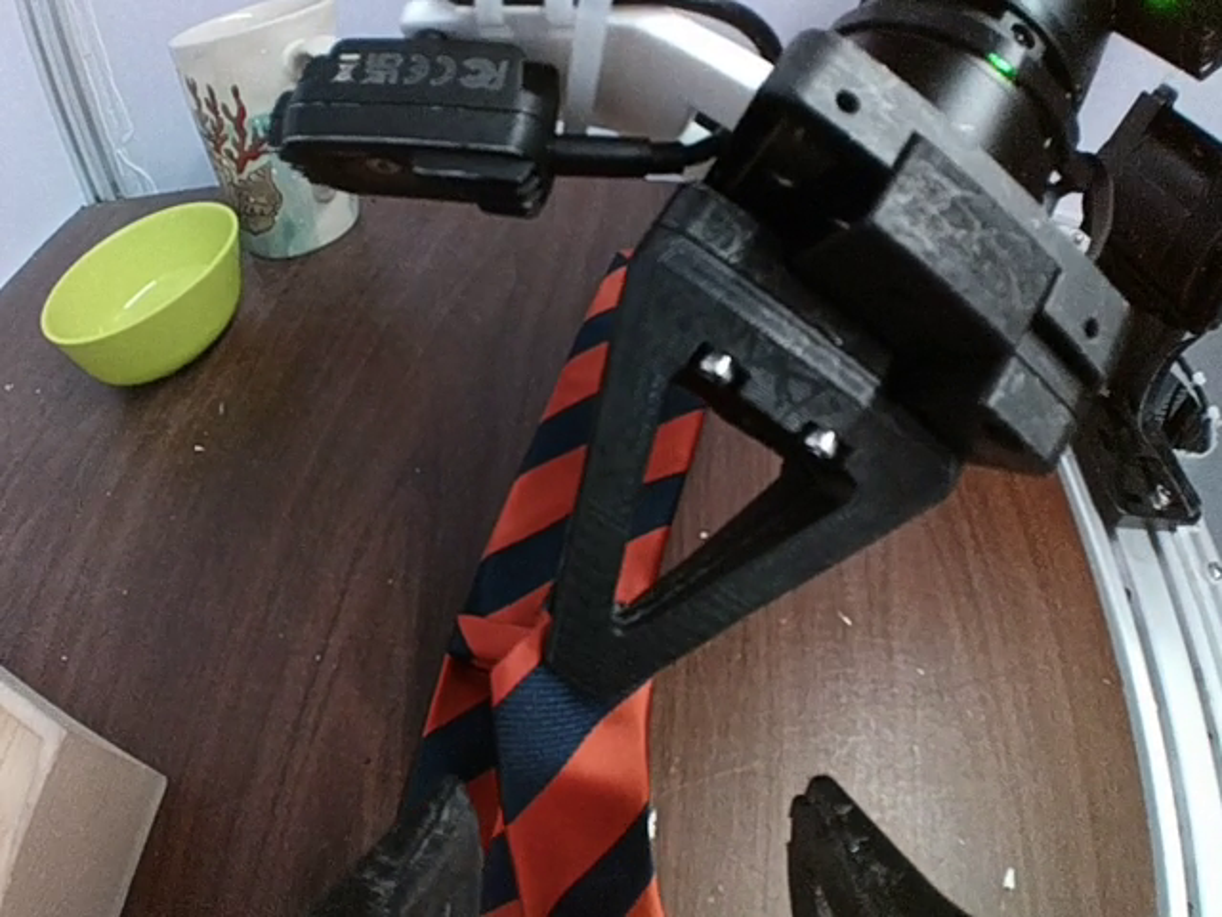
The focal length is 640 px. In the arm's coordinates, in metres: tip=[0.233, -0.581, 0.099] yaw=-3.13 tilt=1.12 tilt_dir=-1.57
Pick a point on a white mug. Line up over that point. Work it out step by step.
White mug: pixel (239, 58)
Going straight down, the gripper lands at: (629, 838)
Offset right in the image ~ -0.190 m
Offset up in the image ~ 0.274 m
Image right, in the arm's axes = (cos(yaw), sin(yaw)) = (cos(-3.13), sin(-3.13)) = (-1.000, -0.012)
Image up, in the arm's axes = (-sin(yaw), cos(yaw)) = (0.012, -1.000)
Move = offset right * image right + offset up * image up = -0.190 * (-1.000, -0.012) + 0.274 * (0.012, -1.000) = (0.193, -0.272) m
Target = tip + move = (0.233, -0.581) + (0.193, -0.272) = (0.426, -0.853) m
Length of the move = sqrt(0.193**2 + (-0.272)**2) = 0.334 m
Already lined up (within 0.02 m)? 0.334 >= 0.02, so no
